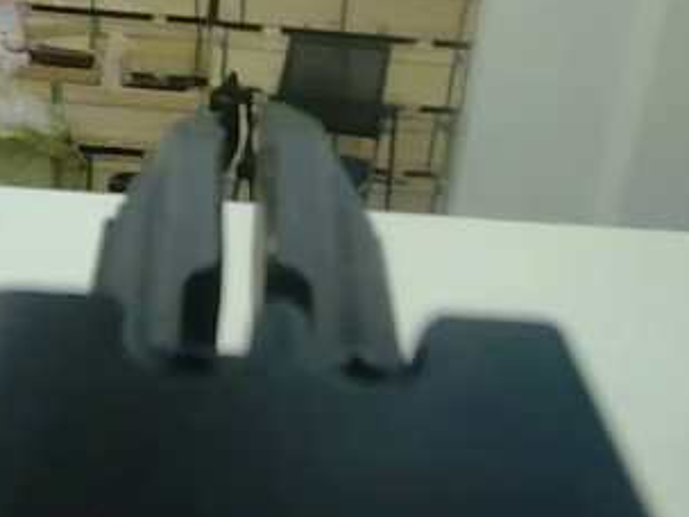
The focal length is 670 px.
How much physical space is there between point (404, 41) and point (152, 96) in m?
1.04

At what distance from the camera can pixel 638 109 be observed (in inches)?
101.15

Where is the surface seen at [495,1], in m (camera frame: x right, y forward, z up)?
(0.556, 2.513, 0.953)

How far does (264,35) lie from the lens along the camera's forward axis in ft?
8.85

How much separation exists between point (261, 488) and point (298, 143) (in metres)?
0.06

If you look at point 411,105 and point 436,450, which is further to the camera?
point 411,105

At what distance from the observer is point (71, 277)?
17.58 inches

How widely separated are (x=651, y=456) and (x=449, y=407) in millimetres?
331

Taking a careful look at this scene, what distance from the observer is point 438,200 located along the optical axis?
9.663 feet

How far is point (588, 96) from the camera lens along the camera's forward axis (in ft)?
8.68

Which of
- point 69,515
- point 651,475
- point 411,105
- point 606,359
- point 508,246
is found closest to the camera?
point 69,515

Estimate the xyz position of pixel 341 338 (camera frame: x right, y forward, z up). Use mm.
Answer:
(0, 73, -8)

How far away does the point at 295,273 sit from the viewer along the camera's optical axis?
0.08 metres

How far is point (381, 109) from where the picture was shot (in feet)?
8.46

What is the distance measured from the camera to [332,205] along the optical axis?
0.09m

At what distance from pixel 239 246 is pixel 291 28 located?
2.38 metres

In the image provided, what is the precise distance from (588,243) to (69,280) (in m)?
0.48

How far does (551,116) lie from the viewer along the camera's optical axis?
2662mm

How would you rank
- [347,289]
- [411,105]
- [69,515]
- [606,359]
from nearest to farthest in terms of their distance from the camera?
[69,515]
[347,289]
[606,359]
[411,105]

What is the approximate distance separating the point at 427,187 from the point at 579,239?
2.29m

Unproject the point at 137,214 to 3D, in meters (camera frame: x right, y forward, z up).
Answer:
(-0.026, 0.081, 0.005)

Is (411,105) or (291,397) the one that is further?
(411,105)

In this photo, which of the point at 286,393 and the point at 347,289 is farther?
the point at 347,289
